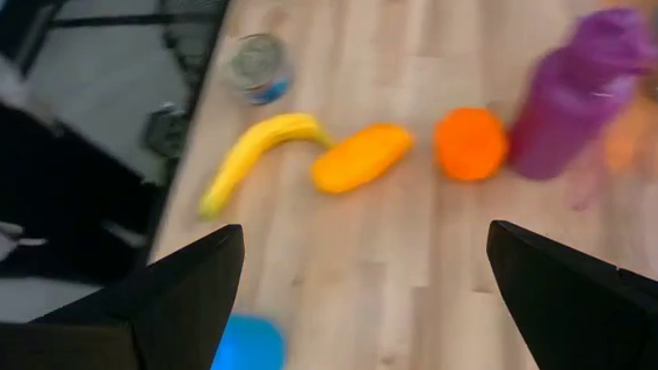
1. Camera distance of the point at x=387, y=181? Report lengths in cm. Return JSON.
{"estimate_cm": 42.4}
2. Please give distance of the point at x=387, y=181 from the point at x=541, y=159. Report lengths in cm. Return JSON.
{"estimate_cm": 15.6}
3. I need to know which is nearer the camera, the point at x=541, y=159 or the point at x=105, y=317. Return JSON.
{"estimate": "point at x=105, y=317"}
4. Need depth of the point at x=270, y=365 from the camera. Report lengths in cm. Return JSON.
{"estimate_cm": 34.4}
